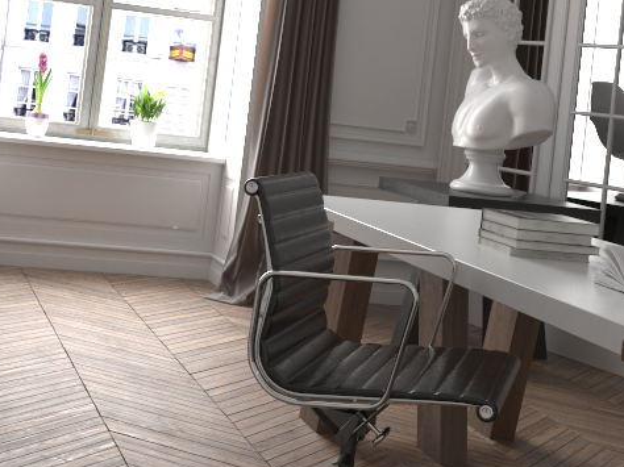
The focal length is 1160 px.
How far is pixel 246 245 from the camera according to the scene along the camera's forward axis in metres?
6.22

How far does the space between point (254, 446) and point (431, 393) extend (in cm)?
144

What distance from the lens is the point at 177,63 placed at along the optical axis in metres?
9.58

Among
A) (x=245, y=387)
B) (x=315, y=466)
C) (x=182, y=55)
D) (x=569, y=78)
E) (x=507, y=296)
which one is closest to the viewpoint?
(x=507, y=296)

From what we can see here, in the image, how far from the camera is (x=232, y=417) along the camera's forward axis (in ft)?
13.4

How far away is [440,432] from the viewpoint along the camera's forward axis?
391 cm

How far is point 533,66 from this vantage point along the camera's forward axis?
19.8 ft

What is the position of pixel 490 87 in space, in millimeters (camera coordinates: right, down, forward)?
(827, -677, 5447)

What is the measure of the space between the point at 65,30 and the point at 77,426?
6127 mm

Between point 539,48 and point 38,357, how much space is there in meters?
3.02

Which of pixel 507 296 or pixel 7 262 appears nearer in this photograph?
pixel 507 296

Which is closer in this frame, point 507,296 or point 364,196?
point 507,296

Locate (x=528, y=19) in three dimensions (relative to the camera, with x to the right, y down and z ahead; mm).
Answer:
(1128, -1112, 6070)

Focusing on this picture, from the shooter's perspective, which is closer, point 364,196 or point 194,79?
point 364,196

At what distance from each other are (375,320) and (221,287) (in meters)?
0.81

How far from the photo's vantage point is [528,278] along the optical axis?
2850 mm

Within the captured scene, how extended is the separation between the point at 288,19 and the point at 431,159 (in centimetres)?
119

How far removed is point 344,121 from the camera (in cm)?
645

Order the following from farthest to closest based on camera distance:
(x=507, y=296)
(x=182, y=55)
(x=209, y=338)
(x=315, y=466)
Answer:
(x=182, y=55)
(x=209, y=338)
(x=315, y=466)
(x=507, y=296)

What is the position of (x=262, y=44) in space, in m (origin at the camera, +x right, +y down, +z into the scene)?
(-0.26, -1.00, 6.11)

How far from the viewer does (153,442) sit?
370 centimetres

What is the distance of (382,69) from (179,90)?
137 inches

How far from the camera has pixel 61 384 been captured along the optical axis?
164 inches
